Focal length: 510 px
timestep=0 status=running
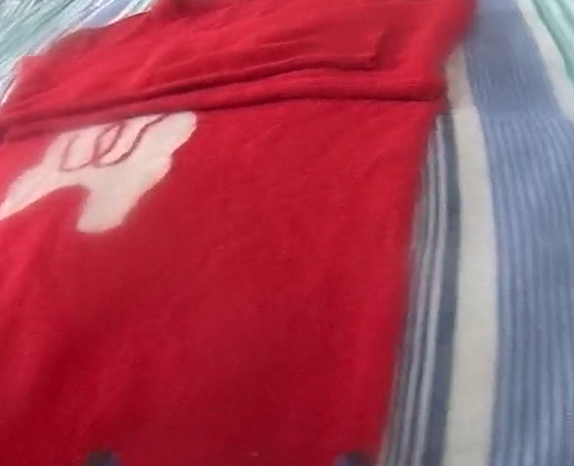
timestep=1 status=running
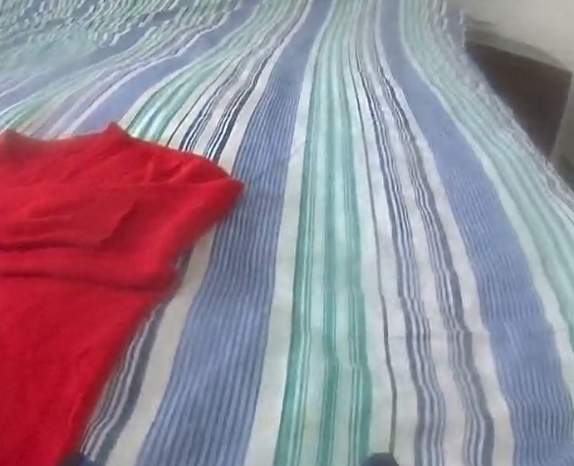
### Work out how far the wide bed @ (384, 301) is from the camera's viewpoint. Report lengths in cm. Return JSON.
{"value_cm": 34.9}

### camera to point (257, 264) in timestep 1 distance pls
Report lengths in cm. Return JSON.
{"value_cm": 37.6}

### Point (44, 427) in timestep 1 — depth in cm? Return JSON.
{"value_cm": 22.9}

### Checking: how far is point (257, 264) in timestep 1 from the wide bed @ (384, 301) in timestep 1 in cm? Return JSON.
{"value_cm": 9.6}

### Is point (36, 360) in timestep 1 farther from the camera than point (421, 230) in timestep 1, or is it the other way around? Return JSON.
{"value": "point (421, 230) in timestep 1"}

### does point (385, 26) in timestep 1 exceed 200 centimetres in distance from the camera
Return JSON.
{"value": false}

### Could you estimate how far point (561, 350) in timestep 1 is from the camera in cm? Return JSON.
{"value_cm": 31.3}

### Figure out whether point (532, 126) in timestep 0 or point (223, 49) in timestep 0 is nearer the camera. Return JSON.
{"value": "point (532, 126) in timestep 0"}

